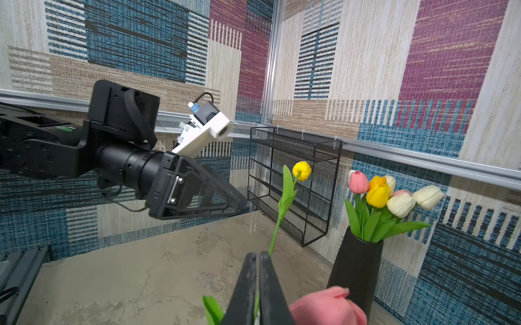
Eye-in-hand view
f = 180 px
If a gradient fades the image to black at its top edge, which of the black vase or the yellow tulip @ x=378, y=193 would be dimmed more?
the yellow tulip
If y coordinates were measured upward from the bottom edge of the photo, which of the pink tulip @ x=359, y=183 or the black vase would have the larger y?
the pink tulip
